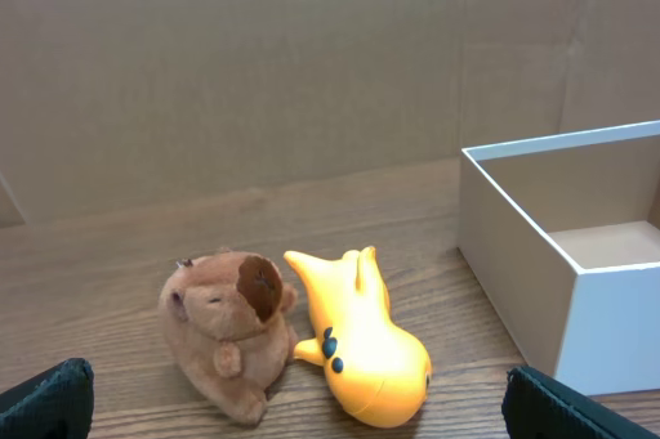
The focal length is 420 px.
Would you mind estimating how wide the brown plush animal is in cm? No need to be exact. I'd put it at 10 cm.
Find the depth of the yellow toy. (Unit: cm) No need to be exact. It's 24 cm away.
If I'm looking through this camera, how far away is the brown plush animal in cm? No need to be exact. Approximately 25 cm.
